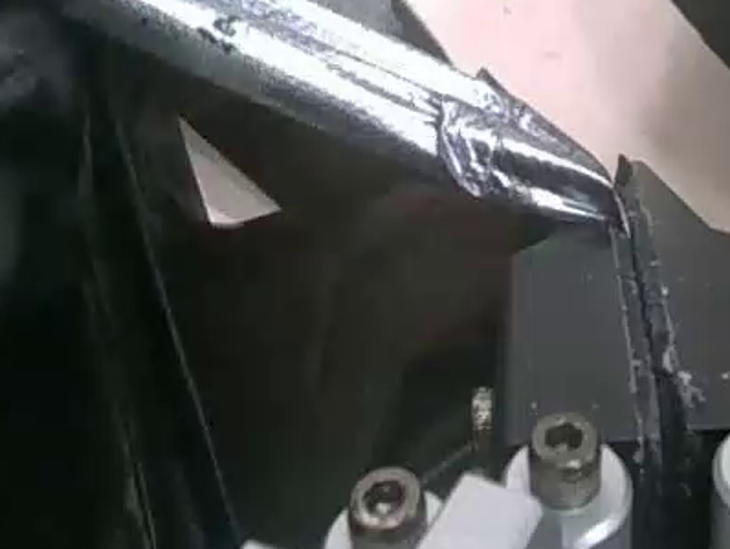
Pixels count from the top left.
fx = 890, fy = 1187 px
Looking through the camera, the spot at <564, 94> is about 15.8 in away.
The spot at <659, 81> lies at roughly 14.2 in from the camera.
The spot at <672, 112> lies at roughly 14.0 in from the camera.
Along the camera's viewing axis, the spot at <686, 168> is 13.8 in out.
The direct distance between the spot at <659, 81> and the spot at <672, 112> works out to 0.5 in.
